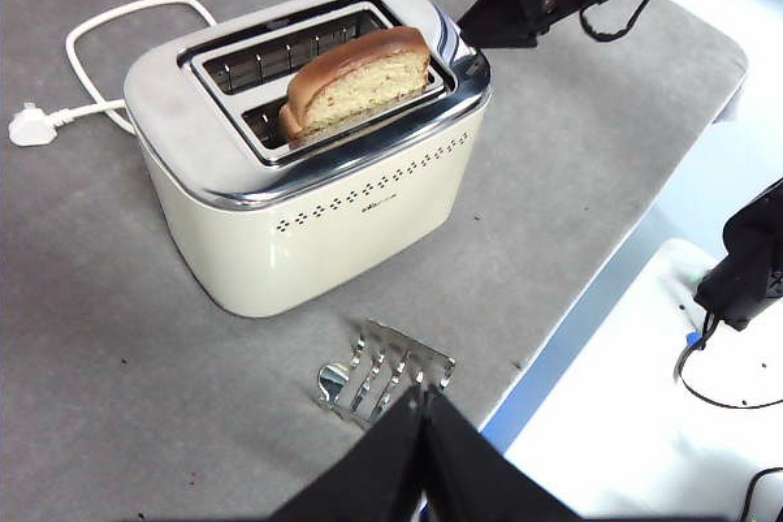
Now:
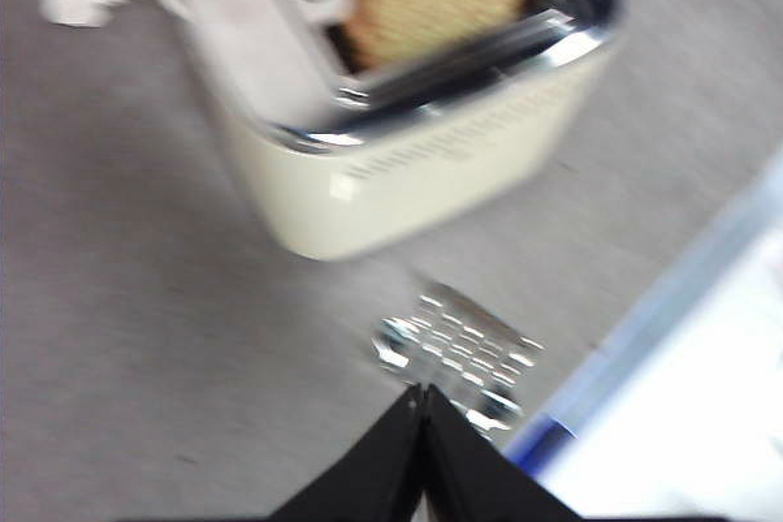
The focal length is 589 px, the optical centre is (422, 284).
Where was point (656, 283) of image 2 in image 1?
[564, 307]
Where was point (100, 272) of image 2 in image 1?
[55, 352]
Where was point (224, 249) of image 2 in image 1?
[171, 319]
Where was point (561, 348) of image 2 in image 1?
[488, 372]
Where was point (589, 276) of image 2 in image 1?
[506, 307]
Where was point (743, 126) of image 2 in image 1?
[619, 171]
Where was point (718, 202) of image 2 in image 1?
[608, 234]
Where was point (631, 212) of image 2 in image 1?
[535, 250]
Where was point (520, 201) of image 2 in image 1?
[438, 249]
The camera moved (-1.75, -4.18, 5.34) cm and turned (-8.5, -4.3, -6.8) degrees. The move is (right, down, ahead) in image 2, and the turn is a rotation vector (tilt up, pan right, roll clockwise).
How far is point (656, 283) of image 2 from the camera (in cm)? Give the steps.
In image 1: (564, 307)
Lens distortion: small
With the camera's turn undone = (564, 307) rotated by (8.5, 4.3, 6.8) degrees = (614, 239)
Parallax in y = 239 − 283 = -44 px
Pixels from centre = 239 − 284 = -45 px
Depth = (focal length × move down − pixels from centre × move ahead) / parallax = (589 × (-4.18) − (-45) × 5.34) / (-44) = (-2462.02 − (-240.3)) / (-44) = -2221.72 / (-44) = 50.5 cm
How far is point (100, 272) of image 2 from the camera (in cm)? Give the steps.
In image 1: (55, 352)
Lens distortion: small
With the camera's turn undone = (55, 352) rotated by (8.5, 4.3, 6.8) degrees = (114, 224)
Parallax in y = 224 − 272 = -48 px
Pixels from centre = 224 − 284 = -60 px
Depth = (focal length × move down − pixels from centre × move ahead) / parallax = (589 × (-4.18) − (-60) × 5.34) / (-48) = (-2462.02 − (-320.4)) / (-48) = -2141.62 / (-48) = 44.6 cm
